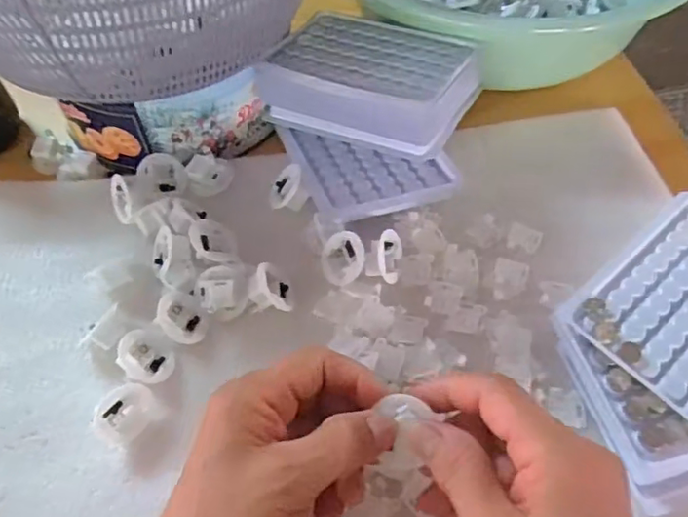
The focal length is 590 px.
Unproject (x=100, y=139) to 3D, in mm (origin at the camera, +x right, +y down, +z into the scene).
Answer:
(-175, -85, 423)

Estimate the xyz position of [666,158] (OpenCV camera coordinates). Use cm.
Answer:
(23.5, -7.3, 43.0)

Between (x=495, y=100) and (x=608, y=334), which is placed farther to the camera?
(x=495, y=100)

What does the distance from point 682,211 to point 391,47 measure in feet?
0.70

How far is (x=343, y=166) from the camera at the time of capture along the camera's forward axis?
0.40 m

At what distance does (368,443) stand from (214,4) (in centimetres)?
23.0

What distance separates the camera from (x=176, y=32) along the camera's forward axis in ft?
1.00

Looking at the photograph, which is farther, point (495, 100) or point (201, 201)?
point (495, 100)

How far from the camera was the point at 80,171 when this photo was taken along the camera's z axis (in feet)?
1.41

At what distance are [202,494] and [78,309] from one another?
18.1 cm

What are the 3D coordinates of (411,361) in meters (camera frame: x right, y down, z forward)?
(0.038, 0.058, 0.332)

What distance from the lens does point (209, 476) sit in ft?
0.76

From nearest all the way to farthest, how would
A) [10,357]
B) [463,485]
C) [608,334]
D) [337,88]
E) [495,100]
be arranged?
1. [463,485]
2. [608,334]
3. [10,357]
4. [337,88]
5. [495,100]

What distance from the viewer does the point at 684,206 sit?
35.7 centimetres

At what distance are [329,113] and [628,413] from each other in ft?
0.84

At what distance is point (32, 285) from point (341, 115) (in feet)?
0.74

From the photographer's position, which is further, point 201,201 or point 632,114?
point 632,114

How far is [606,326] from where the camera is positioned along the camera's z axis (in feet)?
1.02

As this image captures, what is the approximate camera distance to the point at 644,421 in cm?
29.5

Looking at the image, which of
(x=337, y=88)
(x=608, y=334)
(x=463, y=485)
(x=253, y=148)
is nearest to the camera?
(x=463, y=485)

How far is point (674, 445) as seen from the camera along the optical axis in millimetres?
290

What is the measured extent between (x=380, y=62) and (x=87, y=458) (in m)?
0.30

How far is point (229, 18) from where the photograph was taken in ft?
1.06
